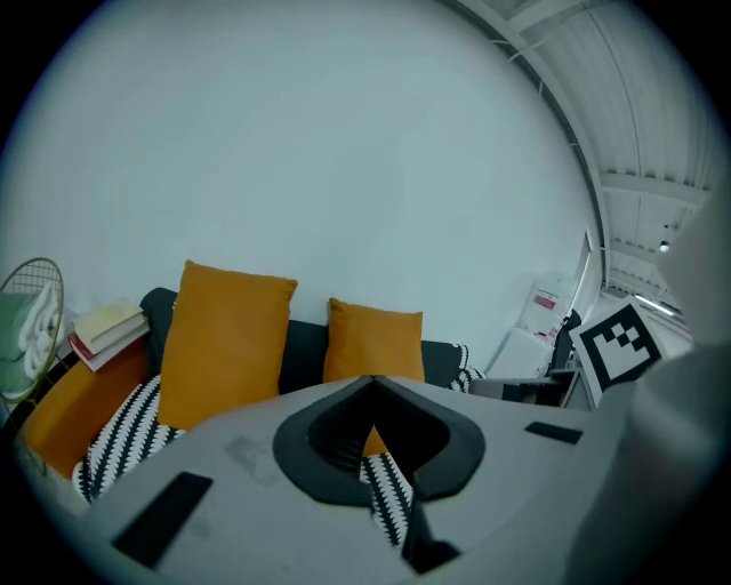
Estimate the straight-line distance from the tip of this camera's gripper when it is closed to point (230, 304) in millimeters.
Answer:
488

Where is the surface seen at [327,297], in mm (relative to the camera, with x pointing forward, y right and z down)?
(610, -149, 21)

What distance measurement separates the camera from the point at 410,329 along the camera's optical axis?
63.4cm

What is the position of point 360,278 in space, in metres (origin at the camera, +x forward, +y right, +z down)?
(0.620, -0.030, -0.049)

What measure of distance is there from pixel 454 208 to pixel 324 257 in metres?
0.55

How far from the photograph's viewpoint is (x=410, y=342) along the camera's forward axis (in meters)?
0.61

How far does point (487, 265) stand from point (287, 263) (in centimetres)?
90.2

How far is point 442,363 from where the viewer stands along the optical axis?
0.80 meters

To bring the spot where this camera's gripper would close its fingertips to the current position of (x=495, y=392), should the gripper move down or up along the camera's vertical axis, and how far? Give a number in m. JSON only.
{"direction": "down", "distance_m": 0.048}

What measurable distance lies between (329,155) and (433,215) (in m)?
0.43

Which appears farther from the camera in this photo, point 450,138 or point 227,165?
point 450,138

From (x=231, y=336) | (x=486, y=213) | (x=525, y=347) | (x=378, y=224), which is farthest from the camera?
(x=525, y=347)

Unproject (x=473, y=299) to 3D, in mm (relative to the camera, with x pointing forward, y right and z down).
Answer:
(813, 542, 42)

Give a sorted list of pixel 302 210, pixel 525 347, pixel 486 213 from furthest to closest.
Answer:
pixel 525 347
pixel 486 213
pixel 302 210

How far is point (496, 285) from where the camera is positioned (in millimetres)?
834

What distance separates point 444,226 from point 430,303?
0.33m

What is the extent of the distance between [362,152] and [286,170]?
255mm

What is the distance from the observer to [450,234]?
2.168 ft

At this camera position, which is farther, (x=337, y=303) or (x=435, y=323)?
(x=435, y=323)

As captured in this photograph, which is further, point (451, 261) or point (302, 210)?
point (451, 261)

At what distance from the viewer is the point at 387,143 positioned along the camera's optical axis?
0.49m

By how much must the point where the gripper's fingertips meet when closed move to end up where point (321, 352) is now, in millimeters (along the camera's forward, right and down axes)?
(482, -178, 167)

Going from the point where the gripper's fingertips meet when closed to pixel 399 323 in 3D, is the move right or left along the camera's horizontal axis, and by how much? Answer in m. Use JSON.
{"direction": "right", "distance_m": 0.105}

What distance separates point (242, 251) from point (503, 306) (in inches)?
52.78

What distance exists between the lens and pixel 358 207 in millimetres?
540

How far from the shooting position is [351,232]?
1.842ft

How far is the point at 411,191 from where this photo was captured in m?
0.56
